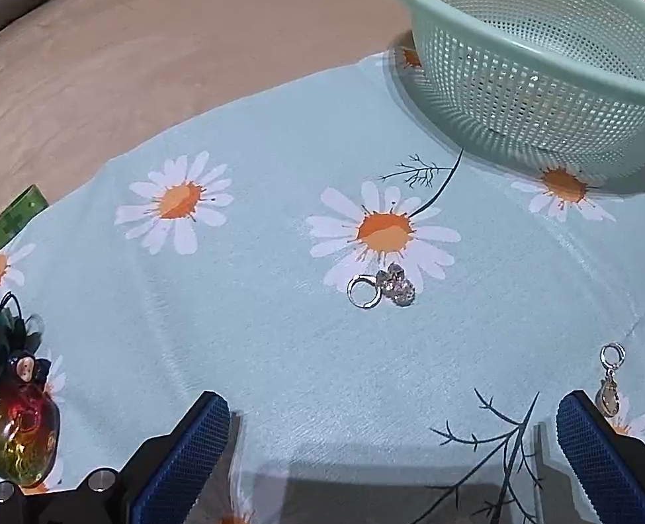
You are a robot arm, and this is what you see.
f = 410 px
How much further from the lens than pixel (446, 374) is pixel (178, 208)? Reply in plain English.
Answer: From the viewpoint, pixel (178, 208) is farther than pixel (446, 374) by approximately 48 millimetres.
What's the 3D distance pixel (611, 302) to pixel (380, 295)? Reply in plain English.
Answer: Pixel (380, 295) lies at a distance from pixel (611, 302) of about 104 millimetres.
State how much farther from the camera pixel (611, 302) is than pixel (534, 485). Reply in plain English.
Answer: Seen from the camera, pixel (611, 302) lies further off than pixel (534, 485) by about 37 millimetres.
From the camera, how far is pixel (382, 313)? Reply in plain English.
Answer: The picture puts pixel (382, 313) at a depth of 149 millimetres.
Could you check which is nearer to the camera, pixel (380, 295) or pixel (616, 38)? Reply in plain English.
Answer: Looking at pixel (380, 295) and pixel (616, 38), what sits nearer the lens is pixel (380, 295).
